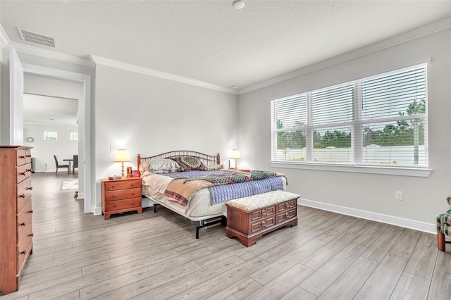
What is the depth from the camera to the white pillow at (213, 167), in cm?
468.0
